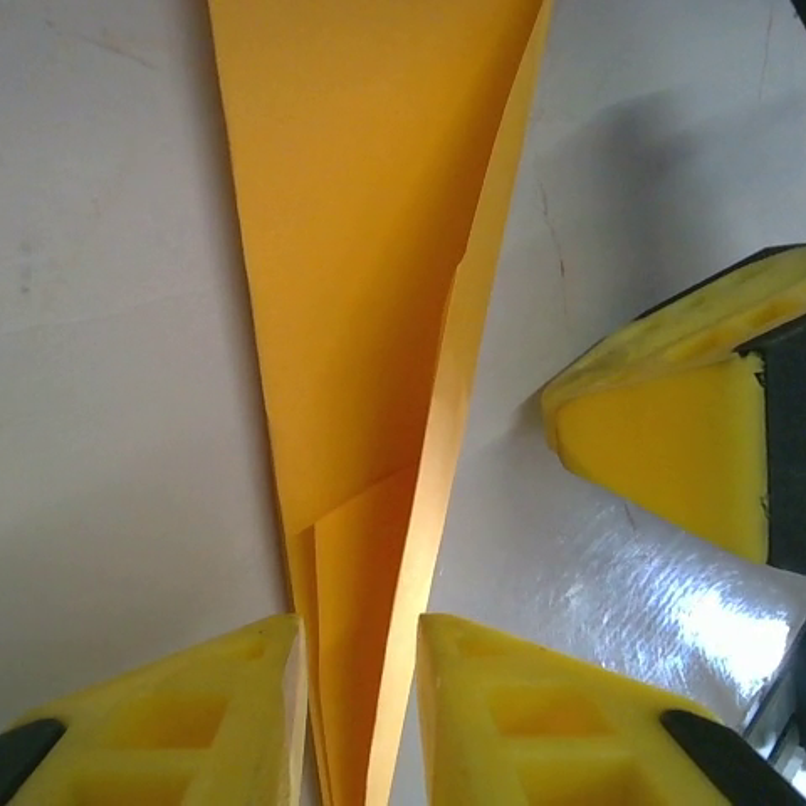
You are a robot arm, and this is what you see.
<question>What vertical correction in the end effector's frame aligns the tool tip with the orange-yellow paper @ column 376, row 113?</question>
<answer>6.8 centimetres up</answer>
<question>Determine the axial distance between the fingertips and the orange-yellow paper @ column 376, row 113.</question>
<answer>approx. 6.0 centimetres</answer>
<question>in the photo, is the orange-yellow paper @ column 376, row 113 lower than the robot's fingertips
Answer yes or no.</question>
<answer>no</answer>
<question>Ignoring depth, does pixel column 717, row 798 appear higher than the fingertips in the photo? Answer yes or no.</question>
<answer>no</answer>
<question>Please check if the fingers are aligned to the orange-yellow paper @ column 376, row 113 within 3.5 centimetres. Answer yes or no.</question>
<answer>no</answer>
